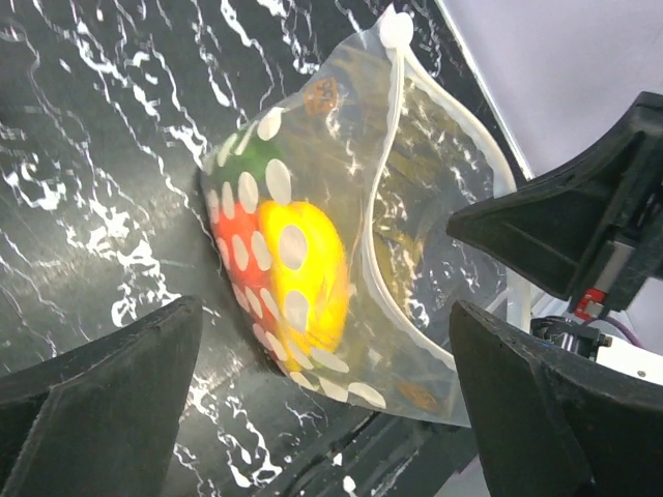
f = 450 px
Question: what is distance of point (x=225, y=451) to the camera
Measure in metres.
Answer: Approximately 0.401 metres

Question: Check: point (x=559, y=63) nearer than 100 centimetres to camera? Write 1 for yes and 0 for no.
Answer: 1

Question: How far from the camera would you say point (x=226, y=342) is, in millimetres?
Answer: Approximately 414 millimetres

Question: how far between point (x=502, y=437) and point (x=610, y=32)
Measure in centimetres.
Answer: Approximately 58.2 centimetres

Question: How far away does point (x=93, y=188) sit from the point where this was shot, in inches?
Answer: Approximately 14.9 inches

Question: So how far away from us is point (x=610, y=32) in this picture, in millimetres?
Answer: Approximately 516 millimetres

